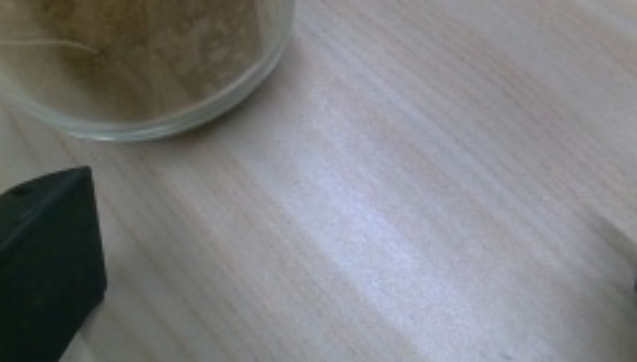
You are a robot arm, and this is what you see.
Looking through the camera, pixel (574, 118) is about 14.2 centimetres away.
Seen from the camera, pixel (115, 330) lies at a depth of 12.1 centimetres.
Between pixel (391, 34) and pixel (11, 345), the one lying at greater depth is pixel (391, 34).
Pixel (294, 299) is at a depth of 12.4 centimetres.
